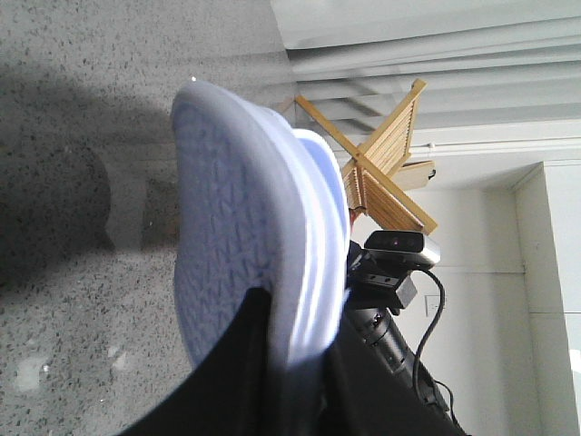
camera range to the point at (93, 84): 0.267 m
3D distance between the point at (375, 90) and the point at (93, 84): 0.998 m
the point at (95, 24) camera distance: 0.271 m
